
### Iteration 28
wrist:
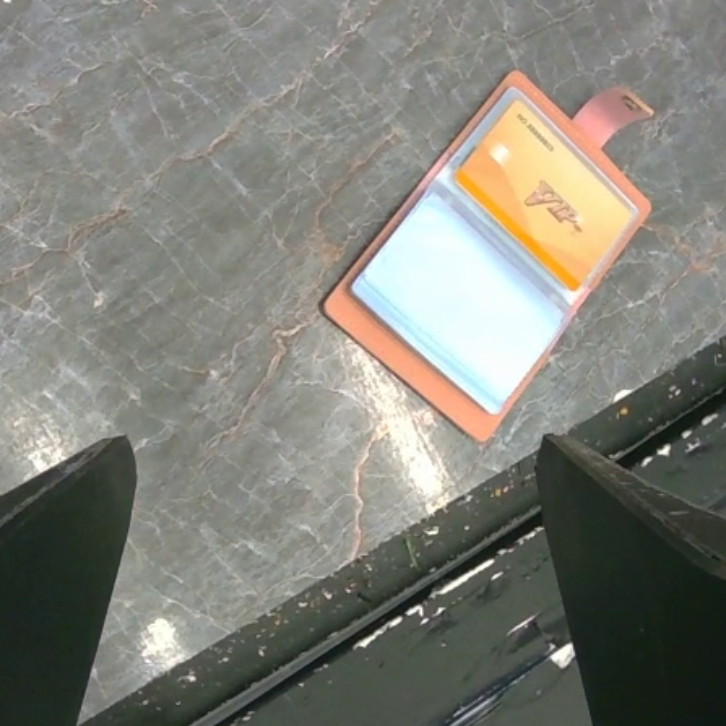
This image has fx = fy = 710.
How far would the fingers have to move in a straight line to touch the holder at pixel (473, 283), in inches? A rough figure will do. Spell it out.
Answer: Eight inches.
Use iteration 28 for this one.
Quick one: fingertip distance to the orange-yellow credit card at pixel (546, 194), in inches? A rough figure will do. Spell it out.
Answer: Ten inches.

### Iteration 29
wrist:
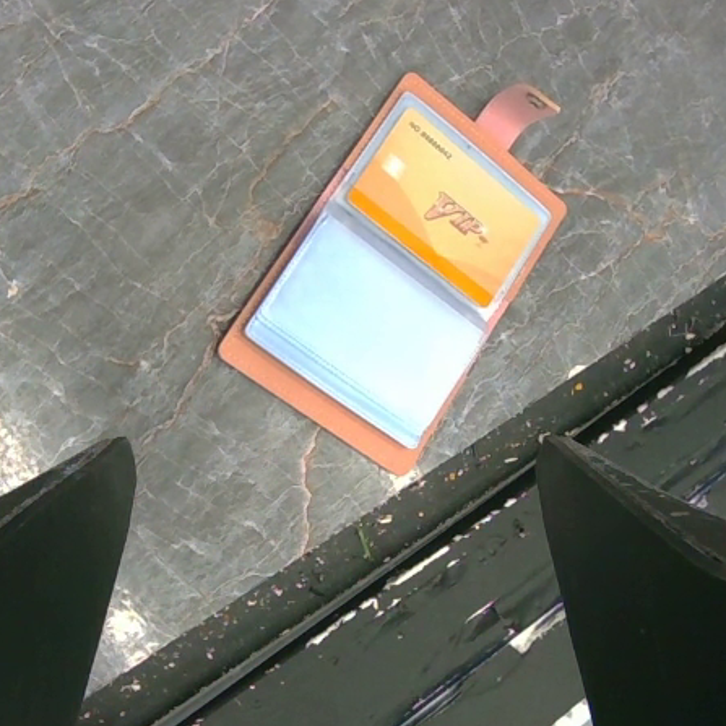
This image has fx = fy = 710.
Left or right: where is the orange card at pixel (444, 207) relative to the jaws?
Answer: Right.

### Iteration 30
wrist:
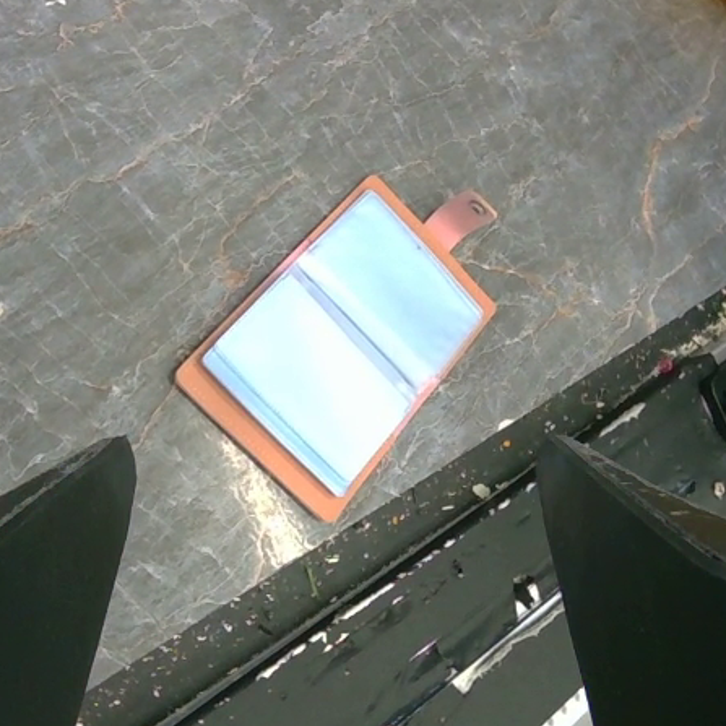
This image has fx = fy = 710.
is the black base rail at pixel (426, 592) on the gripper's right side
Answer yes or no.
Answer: Yes.
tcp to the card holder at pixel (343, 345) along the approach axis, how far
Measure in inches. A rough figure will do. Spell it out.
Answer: Six inches.
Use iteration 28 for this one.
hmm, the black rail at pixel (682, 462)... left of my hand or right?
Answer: Right.
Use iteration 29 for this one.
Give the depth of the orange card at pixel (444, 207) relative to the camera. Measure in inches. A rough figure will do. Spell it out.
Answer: Thirteen inches.
